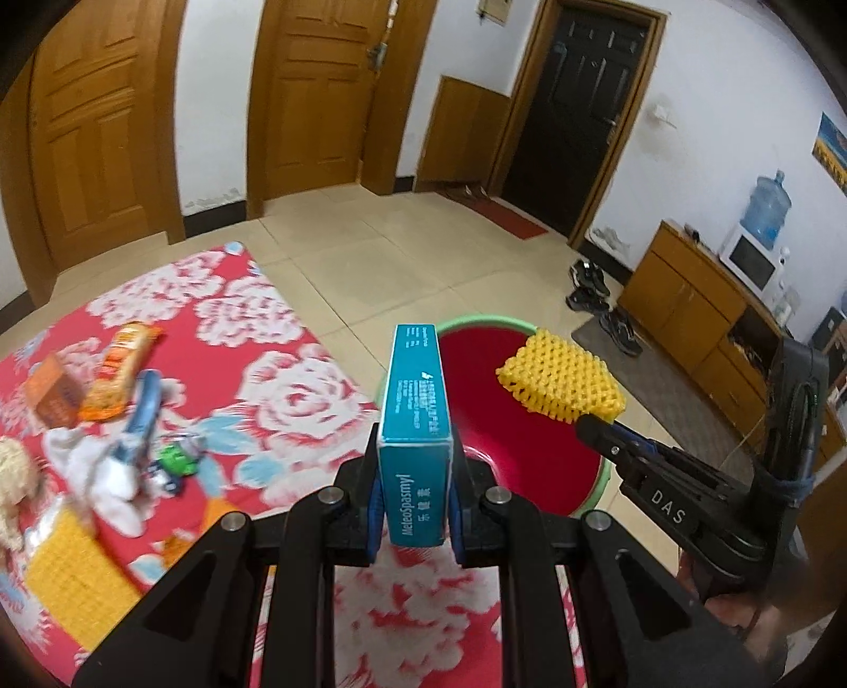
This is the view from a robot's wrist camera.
Can you tell whether the teal medicine box is broader than 4 cm? Answer yes or no.
=> no
What's the distance from my viewpoint to the red flowered cloth? Answer in centimeters. Roughly is fine.
=> 23 cm
